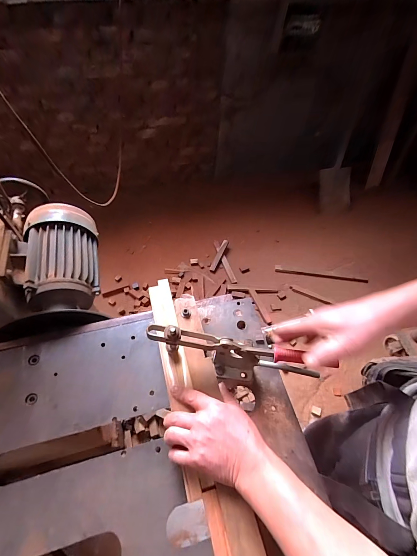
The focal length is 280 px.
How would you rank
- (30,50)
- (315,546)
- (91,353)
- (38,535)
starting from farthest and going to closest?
(30,50)
(91,353)
(38,535)
(315,546)

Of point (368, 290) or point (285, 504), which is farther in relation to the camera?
point (368, 290)

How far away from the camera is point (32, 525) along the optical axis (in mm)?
363

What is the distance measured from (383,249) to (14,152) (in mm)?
2230

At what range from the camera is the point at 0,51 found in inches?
45.82

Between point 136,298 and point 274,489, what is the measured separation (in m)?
1.18

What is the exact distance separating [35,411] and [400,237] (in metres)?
2.09

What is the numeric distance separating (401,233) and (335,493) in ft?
6.00

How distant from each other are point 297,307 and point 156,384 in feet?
3.65

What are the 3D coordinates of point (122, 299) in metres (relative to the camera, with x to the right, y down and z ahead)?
(-0.442, 0.111, 1.421)

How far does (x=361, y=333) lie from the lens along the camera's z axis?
329mm

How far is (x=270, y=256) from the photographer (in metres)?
1.65

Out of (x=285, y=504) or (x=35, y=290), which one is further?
(x=35, y=290)

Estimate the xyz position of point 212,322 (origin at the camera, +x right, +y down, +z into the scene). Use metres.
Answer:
(0.008, 0.086, 0.532)

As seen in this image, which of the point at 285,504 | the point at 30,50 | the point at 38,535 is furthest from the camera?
the point at 30,50

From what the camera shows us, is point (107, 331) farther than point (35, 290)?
No

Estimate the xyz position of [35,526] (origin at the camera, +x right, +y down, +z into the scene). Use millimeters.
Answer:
(-227, 325, 363)

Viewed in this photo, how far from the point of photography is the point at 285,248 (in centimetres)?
170.0

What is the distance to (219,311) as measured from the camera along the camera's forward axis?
1.805 ft

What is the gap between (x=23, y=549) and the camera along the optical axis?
13.77 inches

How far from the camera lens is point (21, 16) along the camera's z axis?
1.08 m

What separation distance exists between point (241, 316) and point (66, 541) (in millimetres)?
409

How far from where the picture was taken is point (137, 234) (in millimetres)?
1662
